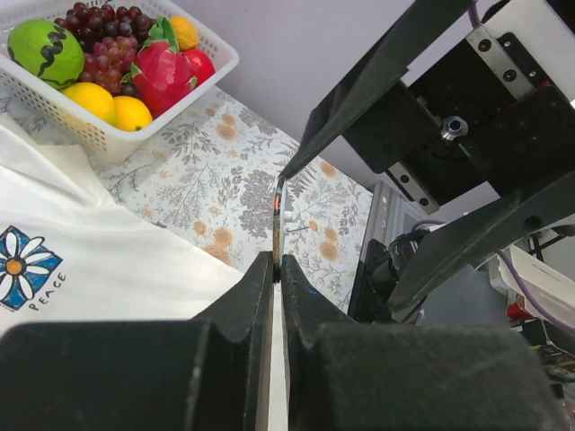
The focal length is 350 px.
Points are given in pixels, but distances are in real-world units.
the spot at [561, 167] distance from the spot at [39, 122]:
60.6 cm
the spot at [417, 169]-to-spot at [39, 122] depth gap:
27.9 cm
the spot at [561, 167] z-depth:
17.7 cm
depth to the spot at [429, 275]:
17.6 cm
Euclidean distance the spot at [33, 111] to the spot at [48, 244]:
22.4 cm
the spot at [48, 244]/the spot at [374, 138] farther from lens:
the spot at [48, 244]
